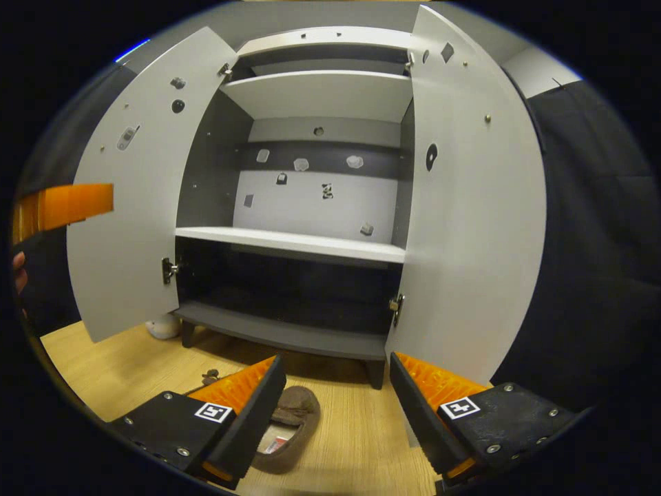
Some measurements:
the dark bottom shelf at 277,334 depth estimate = 16.0 inches.
